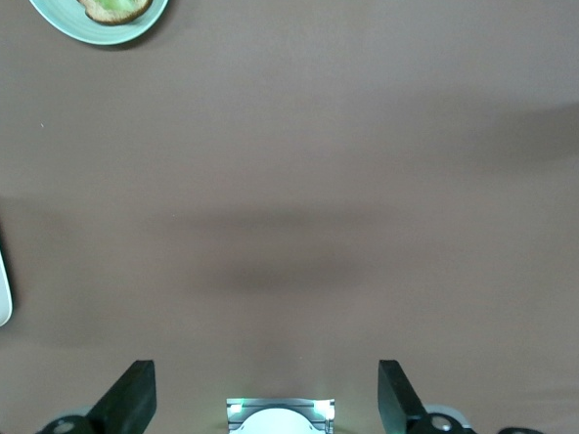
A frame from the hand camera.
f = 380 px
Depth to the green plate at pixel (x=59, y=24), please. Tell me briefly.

About 49.2 cm from the camera.

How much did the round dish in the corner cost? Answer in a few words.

Can't tell from the photo

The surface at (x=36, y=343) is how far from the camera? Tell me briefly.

Around 64.2 cm.

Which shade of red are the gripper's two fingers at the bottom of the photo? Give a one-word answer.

Black

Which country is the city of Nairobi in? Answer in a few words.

Kenya

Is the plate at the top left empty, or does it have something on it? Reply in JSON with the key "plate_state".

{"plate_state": "has something on it"}

